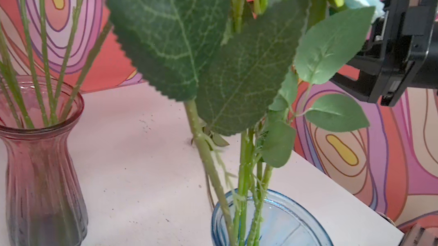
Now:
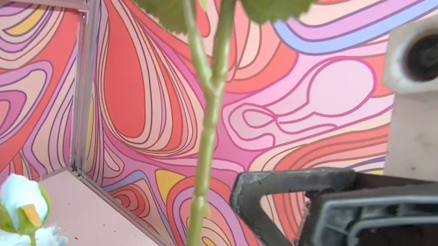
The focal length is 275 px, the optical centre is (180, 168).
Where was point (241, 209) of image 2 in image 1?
moved
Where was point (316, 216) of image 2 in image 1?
moved
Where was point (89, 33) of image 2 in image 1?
out of view
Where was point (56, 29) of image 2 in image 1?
out of view
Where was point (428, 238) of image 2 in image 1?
moved
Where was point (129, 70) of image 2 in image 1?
out of view
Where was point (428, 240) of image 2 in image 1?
moved
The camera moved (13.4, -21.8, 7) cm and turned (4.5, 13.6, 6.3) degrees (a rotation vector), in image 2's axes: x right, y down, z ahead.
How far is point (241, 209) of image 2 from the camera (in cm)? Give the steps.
Same point in image 1: it moved, so can't triangulate
Estimated depth ≈ 12.1 cm
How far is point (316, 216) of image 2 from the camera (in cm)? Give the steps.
Same point in image 1: it moved, so can't triangulate
Estimated depth ≈ 8.2 cm
